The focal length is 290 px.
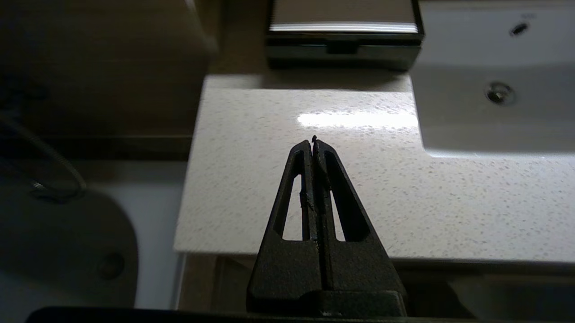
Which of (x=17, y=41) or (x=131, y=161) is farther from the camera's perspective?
(x=131, y=161)

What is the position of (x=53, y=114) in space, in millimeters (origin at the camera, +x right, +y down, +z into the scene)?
(-511, -113, 637)

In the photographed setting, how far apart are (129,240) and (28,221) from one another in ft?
1.007

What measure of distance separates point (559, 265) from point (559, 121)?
39.2 centimetres

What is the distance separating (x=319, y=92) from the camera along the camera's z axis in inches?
17.12

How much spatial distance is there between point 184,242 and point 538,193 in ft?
1.402

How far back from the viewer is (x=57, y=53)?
473mm

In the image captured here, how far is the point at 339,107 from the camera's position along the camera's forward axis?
1.381ft

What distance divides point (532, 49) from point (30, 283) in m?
1.194

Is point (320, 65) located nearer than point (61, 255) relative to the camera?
Yes

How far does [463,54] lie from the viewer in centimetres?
59.9

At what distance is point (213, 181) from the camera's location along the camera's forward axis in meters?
0.384

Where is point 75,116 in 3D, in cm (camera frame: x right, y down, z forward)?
(-46.9, -11.0, 64.5)

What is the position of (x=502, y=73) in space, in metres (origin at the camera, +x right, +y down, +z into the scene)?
(0.456, -0.196, 0.616)

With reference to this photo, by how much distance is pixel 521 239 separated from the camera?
1.058 ft

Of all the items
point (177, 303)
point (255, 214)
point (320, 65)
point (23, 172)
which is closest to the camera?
point (255, 214)

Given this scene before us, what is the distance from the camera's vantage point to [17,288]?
2.193 ft

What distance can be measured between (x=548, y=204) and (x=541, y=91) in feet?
1.268

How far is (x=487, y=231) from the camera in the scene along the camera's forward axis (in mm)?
329

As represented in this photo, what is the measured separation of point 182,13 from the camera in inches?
15.71

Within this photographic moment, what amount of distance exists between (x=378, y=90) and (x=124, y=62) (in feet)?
1.355

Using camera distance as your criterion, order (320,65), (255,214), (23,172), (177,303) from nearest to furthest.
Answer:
1. (255,214)
2. (320,65)
3. (177,303)
4. (23,172)

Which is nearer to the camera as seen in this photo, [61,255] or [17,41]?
[17,41]
